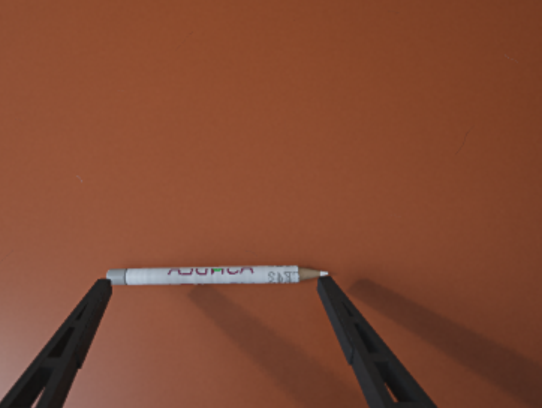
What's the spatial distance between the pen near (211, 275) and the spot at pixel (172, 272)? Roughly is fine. I'd say 2 centimeters.
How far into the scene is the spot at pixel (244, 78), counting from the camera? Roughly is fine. 23 centimeters.
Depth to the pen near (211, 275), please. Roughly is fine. I'd estimate 18 centimeters.
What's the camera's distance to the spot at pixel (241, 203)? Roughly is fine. That's 20 centimeters.
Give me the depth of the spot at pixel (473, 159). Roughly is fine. 21 centimeters from the camera.
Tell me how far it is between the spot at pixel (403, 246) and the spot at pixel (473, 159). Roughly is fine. The distance is about 6 centimeters.
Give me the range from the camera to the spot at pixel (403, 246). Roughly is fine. 19 centimeters, roughly.
